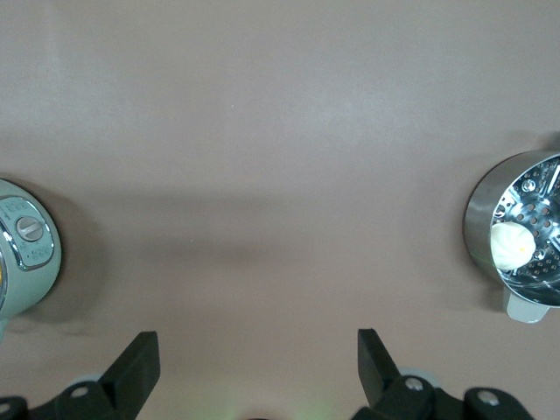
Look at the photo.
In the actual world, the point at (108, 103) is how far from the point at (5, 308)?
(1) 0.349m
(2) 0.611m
1

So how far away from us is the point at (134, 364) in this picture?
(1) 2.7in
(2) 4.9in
2

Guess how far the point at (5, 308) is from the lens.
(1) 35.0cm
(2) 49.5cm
2

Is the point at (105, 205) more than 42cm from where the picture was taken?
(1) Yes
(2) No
1

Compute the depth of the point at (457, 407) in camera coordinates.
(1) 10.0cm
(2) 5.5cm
1

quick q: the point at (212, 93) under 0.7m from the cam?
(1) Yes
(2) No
1

